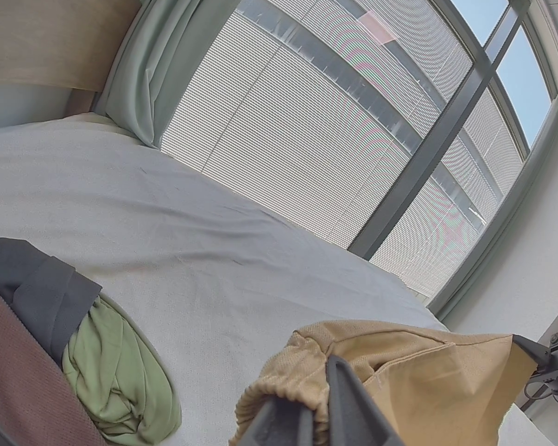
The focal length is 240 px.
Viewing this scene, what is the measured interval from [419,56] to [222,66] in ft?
3.655

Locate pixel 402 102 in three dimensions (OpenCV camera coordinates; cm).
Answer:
(69.8, -72.2, 120.2)

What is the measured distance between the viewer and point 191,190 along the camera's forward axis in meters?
0.771

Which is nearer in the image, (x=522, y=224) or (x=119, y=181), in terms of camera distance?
(x=119, y=181)

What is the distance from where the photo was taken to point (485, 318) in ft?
4.596

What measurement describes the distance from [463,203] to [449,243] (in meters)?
0.336

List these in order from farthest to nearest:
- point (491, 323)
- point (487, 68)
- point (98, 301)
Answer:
point (491, 323) > point (487, 68) > point (98, 301)

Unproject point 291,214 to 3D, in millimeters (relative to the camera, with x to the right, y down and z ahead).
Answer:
(69, -49, 1324)

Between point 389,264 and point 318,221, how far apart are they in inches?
23.52

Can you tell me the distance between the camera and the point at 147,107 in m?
0.830

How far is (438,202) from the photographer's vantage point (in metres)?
1.408

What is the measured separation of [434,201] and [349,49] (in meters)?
1.076

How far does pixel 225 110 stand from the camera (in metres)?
1.026

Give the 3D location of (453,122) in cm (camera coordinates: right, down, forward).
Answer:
(105.1, -64.3, 117.2)

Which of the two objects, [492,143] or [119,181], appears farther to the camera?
[492,143]

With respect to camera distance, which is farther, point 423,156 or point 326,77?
point 423,156

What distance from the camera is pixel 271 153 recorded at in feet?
3.807

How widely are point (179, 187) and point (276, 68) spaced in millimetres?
719

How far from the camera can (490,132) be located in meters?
1.309

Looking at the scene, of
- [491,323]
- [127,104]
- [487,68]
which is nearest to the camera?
[127,104]

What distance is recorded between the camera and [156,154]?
2.891 feet

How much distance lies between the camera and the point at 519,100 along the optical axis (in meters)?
1.242

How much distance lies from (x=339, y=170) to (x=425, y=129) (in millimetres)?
664
